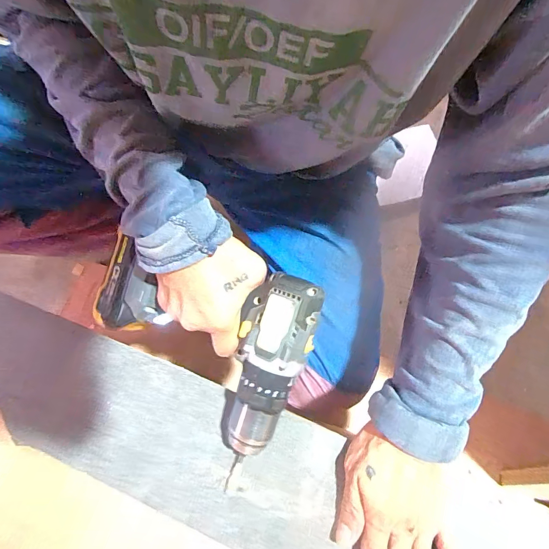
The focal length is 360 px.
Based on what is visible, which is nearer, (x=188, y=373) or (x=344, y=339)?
(x=188, y=373)

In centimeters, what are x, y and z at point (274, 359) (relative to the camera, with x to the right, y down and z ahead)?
(0.0, 7.2, 30.8)

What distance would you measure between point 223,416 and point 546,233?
31.5cm

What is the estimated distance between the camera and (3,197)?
0.347m

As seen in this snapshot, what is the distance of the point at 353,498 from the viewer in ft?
1.033

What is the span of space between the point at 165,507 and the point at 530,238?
0.381 meters

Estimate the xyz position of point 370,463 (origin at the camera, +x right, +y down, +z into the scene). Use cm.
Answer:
(8.3, 16.3, 31.4)

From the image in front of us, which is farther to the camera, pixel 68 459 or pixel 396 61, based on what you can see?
pixel 68 459

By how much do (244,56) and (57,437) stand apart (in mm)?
365

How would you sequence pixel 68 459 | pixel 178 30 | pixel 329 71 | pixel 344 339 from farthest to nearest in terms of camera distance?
pixel 344 339 → pixel 68 459 → pixel 329 71 → pixel 178 30

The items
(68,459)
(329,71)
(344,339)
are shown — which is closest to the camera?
(329,71)

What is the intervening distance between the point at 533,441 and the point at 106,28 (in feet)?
3.142

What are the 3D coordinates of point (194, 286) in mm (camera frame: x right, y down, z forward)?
(-68, 11, 311)

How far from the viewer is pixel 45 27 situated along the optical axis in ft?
0.886

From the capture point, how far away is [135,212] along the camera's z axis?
30.7 cm

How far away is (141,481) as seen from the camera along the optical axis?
333 mm

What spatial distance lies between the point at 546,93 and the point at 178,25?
8.77 inches

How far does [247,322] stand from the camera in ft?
1.076

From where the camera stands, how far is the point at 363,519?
0.310 m

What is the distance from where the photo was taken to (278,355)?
307mm

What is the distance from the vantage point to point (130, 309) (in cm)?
36.0

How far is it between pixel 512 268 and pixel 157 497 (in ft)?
1.179

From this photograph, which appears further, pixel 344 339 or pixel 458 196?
pixel 344 339
